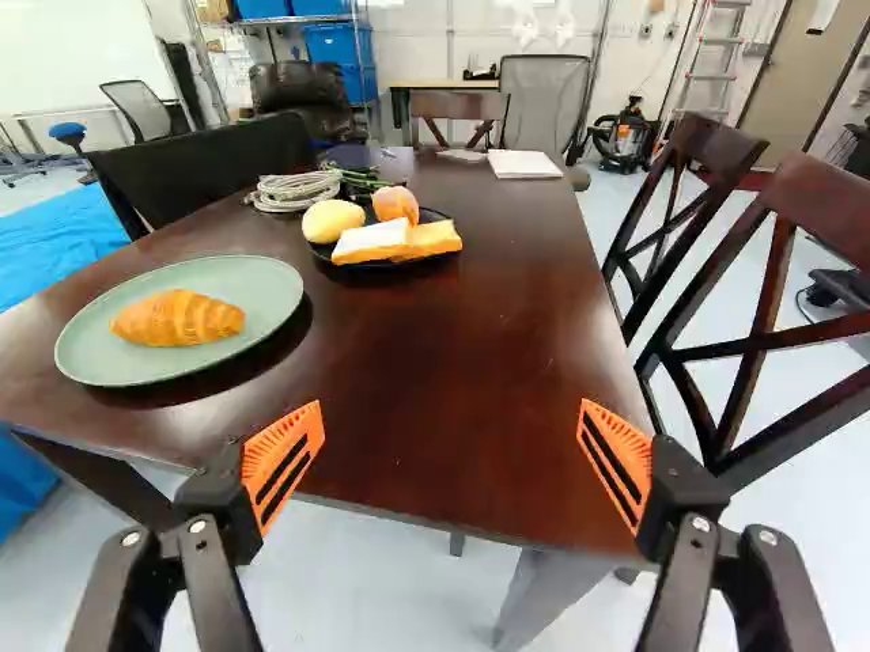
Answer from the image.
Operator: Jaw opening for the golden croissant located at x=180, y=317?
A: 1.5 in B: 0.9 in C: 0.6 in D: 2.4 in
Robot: D
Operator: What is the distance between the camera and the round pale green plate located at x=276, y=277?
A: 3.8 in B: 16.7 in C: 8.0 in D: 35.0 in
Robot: B
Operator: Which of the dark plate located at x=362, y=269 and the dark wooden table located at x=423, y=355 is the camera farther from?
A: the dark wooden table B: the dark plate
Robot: B
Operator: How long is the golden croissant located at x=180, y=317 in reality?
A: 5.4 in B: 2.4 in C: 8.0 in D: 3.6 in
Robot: A
